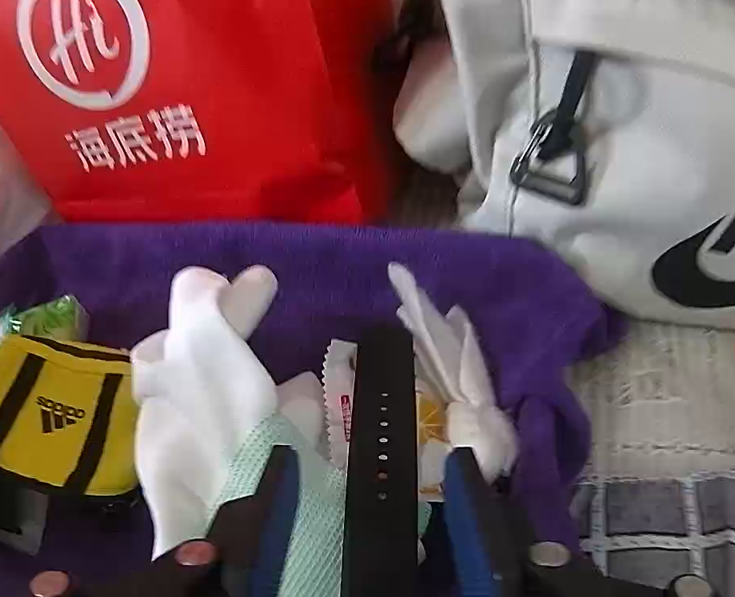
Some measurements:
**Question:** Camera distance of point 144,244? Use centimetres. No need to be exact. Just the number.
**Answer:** 26

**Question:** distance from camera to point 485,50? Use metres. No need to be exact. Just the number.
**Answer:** 0.17

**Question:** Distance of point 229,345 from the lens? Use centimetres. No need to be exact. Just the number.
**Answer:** 14

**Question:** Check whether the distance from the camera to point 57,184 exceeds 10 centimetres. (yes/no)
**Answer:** yes

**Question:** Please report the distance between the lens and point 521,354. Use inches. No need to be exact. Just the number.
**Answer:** 7

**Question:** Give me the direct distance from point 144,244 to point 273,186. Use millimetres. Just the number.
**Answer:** 92

